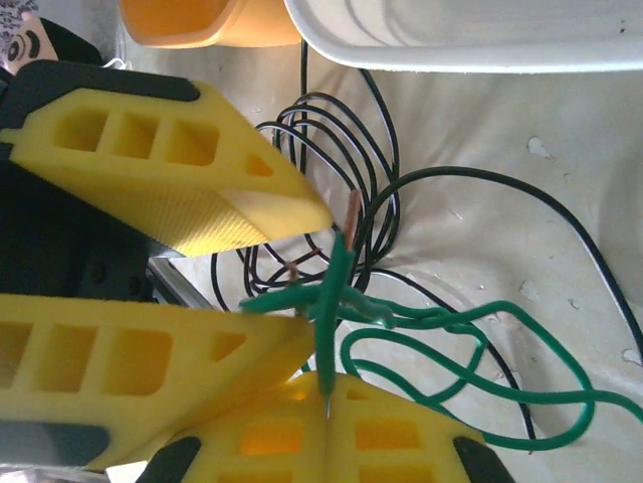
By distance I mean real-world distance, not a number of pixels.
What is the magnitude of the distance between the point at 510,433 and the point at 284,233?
0.139 m

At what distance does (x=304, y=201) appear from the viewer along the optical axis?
0.263 ft

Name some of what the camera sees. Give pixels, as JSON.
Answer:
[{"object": "orange tray", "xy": [201, 26]}, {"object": "green cable", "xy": [337, 293]}]

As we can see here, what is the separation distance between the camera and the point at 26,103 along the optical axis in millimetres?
81

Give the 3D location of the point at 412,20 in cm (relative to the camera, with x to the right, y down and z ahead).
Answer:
(3.9, -9.6, 16.7)

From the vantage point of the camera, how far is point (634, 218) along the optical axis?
12.6 centimetres

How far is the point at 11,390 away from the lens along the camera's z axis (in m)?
0.061

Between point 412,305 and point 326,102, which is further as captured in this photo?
point 326,102

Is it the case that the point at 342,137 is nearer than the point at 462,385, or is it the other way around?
the point at 462,385

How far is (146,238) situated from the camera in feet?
0.377

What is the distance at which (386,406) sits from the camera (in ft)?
0.242

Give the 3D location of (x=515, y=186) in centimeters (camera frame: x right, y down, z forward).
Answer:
(7.4, -2.2, 14.9)

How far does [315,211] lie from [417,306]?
0.124 m

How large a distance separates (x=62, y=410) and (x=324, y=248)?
0.592 ft

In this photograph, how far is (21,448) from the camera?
6.1 cm

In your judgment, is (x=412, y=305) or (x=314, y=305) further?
(x=412, y=305)

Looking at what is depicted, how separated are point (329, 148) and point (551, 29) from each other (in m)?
0.116

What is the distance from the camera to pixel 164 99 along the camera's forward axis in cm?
8.3
